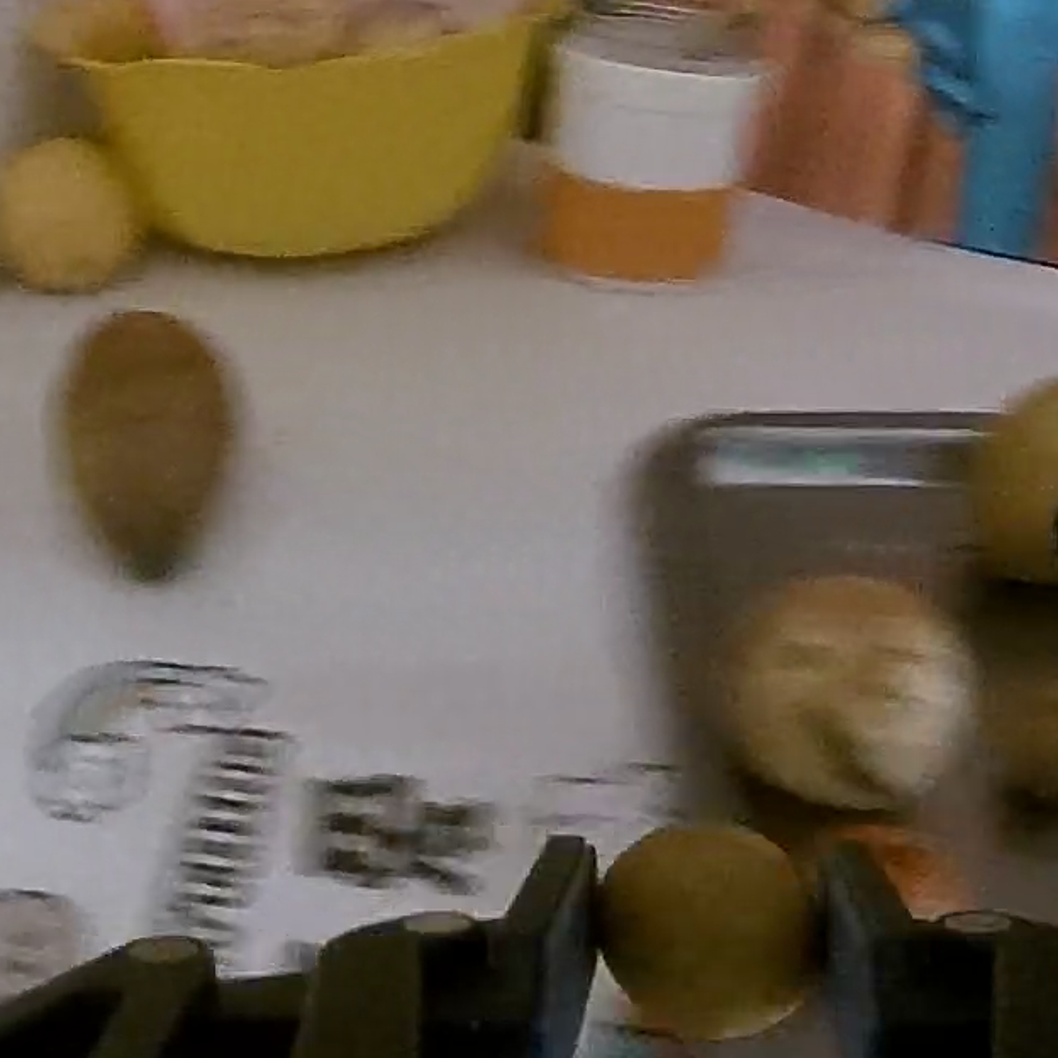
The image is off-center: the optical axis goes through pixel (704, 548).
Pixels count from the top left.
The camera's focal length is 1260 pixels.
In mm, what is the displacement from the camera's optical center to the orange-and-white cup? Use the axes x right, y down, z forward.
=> (-18, -175, 430)
